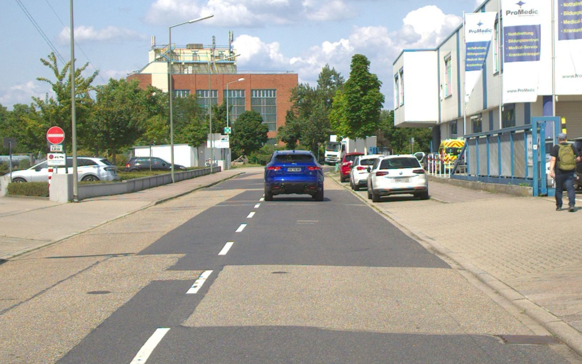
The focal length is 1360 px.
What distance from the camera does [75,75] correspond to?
174 ft

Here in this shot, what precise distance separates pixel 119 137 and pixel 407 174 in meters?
24.8

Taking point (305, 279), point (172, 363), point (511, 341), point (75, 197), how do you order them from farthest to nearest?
point (75, 197), point (305, 279), point (511, 341), point (172, 363)

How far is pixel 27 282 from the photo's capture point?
18354mm

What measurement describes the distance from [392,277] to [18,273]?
577 cm

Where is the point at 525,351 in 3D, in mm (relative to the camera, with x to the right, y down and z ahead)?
(2012, 1440, 11638)

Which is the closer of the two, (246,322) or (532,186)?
(246,322)

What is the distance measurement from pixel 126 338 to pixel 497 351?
321 cm

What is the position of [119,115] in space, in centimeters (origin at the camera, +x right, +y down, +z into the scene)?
(-809, -313, 6433)

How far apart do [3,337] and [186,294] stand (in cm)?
368

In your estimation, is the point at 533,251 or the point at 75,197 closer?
the point at 533,251

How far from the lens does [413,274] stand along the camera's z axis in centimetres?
1842

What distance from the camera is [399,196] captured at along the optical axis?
43.6 meters

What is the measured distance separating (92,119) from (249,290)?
38.0 metres

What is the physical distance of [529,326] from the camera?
1317 centimetres

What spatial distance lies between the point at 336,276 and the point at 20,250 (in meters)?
9.48

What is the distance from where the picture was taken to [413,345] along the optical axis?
11.8 m

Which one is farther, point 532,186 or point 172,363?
point 532,186

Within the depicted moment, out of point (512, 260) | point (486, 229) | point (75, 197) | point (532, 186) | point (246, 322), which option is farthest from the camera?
point (75, 197)

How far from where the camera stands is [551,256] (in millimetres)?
19815

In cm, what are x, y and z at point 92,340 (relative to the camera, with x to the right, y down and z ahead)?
(-174, 138, 1196)

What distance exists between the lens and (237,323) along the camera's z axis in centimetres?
1292

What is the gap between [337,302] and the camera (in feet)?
48.6
